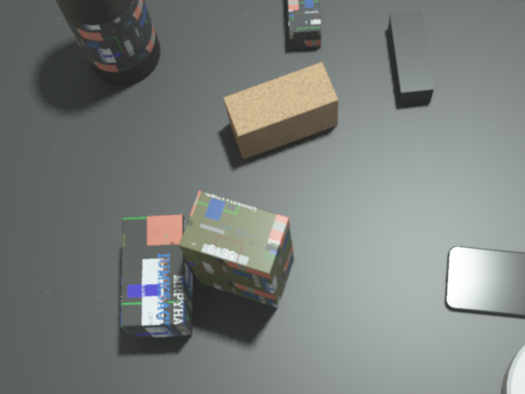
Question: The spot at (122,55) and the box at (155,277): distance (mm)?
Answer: Going straight from the spot at (122,55) to the box at (155,277) covers 260 millimeters.

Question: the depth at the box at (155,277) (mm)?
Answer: In this image, the depth of the box at (155,277) is roughly 1017 millimeters.

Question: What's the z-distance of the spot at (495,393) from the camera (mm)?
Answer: The spot at (495,393) sits 1030 millimeters from the camera.

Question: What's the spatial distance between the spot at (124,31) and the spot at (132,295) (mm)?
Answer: A straight line from the spot at (124,31) to the spot at (132,295) would be 285 millimeters long.

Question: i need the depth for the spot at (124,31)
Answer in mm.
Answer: From where the picture was taken, the spot at (124,31) is about 1051 millimeters away.

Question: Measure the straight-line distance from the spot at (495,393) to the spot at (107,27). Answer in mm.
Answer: The distance of the spot at (495,393) from the spot at (107,27) is about 566 millimeters.

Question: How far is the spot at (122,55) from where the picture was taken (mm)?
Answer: From where the picture was taken, the spot at (122,55) is about 1093 millimeters away.

